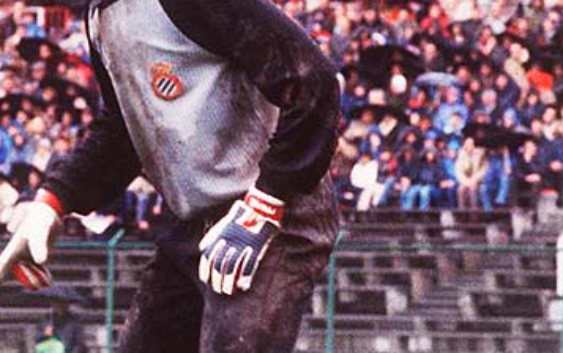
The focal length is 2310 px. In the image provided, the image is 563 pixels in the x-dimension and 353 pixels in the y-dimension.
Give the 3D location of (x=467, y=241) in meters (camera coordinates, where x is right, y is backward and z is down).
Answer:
(1.66, -20.72, 0.58)

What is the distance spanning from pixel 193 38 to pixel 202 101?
157 millimetres

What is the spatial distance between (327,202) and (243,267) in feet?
1.08

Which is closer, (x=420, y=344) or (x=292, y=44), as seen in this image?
(x=292, y=44)

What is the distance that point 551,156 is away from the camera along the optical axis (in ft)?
68.8

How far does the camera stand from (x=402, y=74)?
2316 cm

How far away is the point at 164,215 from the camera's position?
69.3 ft

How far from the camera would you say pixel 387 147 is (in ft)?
72.1

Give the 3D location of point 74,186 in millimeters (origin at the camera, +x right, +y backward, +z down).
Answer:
(-528, -5907, 26)

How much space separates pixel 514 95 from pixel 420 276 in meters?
4.82

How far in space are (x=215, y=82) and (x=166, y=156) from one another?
233 millimetres

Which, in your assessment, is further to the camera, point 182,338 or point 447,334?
point 447,334

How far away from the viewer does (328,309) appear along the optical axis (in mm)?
17398

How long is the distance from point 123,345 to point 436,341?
38.2 feet

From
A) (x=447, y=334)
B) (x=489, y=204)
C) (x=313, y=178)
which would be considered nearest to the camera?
(x=313, y=178)

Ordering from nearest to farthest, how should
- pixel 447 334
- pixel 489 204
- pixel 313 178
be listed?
1. pixel 313 178
2. pixel 447 334
3. pixel 489 204

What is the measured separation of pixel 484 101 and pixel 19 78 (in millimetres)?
5617

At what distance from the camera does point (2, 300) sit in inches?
702

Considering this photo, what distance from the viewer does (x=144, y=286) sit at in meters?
5.66

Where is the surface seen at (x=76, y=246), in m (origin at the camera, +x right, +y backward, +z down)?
(-1.60, -18.07, 0.55)

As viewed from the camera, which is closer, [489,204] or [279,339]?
[279,339]

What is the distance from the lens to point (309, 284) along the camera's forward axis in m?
5.30

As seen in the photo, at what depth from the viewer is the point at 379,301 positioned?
17552 millimetres
